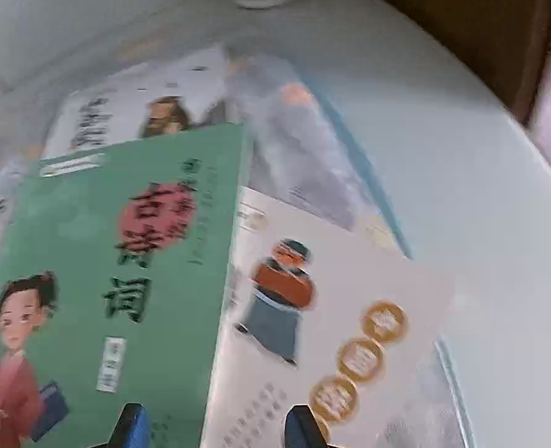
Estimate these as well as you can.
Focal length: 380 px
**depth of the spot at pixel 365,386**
Relative to the camera, the spot at pixel 365,386 sits at a depth of 0.147 m.

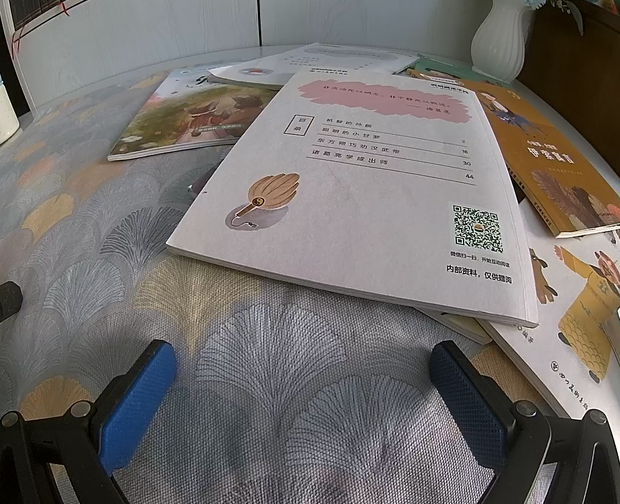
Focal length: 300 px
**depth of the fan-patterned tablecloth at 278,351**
Relative to the camera, the fan-patterned tablecloth at 278,351 sits at a depth of 0.105 m.

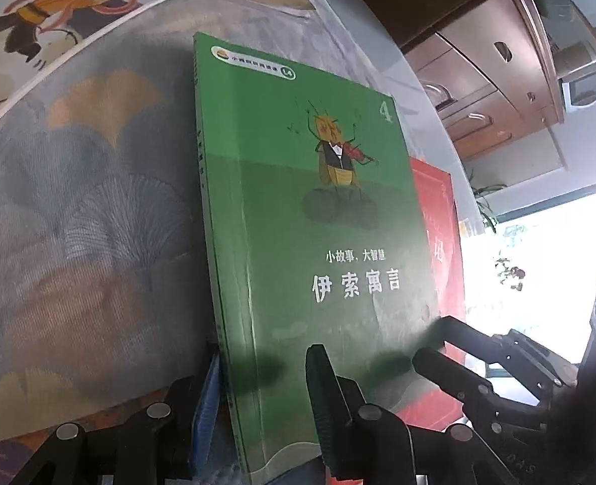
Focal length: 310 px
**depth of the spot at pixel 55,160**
Relative to the camera, the spot at pixel 55,160 sits at a depth of 0.099 m.

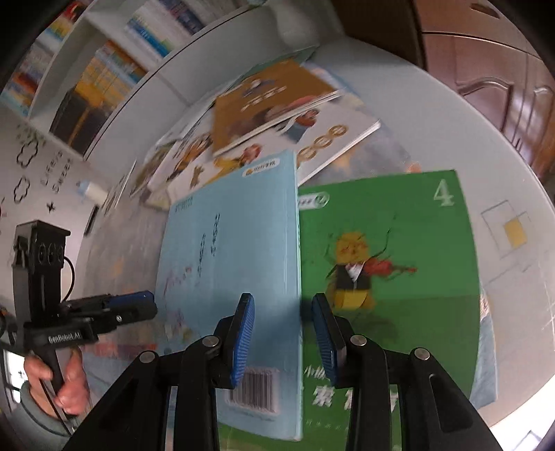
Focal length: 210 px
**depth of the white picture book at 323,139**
Relative to the camera, the white picture book at 323,139 sits at a depth of 0.171 m.

